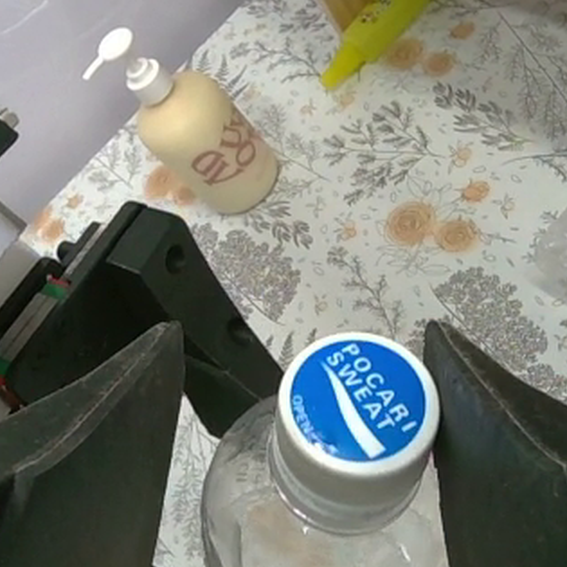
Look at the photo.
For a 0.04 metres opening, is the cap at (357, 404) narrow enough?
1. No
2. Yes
2. Yes

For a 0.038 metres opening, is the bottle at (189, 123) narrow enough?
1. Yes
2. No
2. No

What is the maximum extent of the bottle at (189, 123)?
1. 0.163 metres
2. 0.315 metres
1. 0.163 metres

